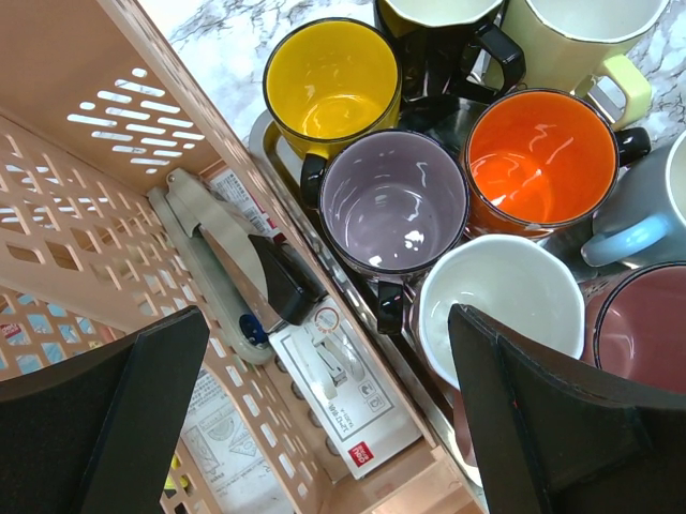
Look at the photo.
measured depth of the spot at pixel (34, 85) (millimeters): 193
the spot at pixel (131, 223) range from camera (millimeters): 254
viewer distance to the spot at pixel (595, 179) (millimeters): 254
